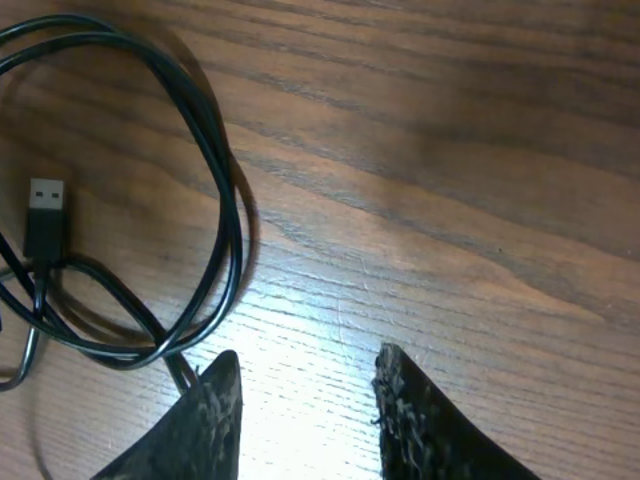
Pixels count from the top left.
the point at (395,448) or the point at (300,438) in front:
point at (395,448)
distance between the point at (50,324) and the point at (395,448) (meters):
0.167
the point at (192,66) range from camera (meters):
0.163
range to the point at (19,204) (meters):
0.185
the point at (598,254) distance from lens (meters):
0.149
the point at (50,324) z-depth (meters):
0.184
the point at (192,240) range from camera (meters):
0.173
